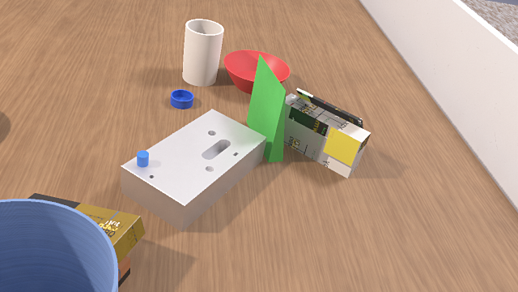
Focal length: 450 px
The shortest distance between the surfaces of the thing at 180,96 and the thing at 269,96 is 91 mm.
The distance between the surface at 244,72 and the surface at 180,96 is 149 mm.
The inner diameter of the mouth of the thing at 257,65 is 116 mm.
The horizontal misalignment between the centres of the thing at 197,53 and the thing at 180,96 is 92 mm.
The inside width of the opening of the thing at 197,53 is 56 mm.
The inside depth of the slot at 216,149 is 16 mm.
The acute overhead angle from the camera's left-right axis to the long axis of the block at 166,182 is 58 deg.
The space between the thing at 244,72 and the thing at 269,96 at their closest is 56 mm.
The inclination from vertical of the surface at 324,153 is 0 deg.
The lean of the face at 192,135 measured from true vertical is 90 deg.
